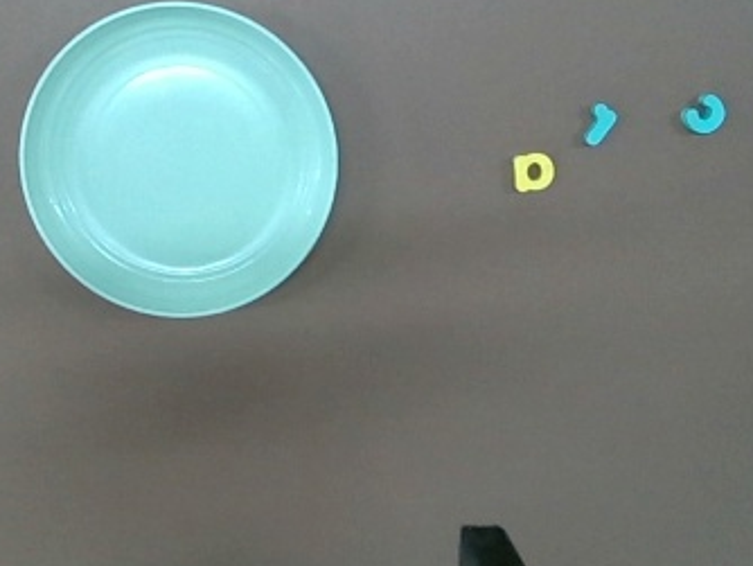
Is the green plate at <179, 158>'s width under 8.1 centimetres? no
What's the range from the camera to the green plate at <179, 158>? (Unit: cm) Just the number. 56.1
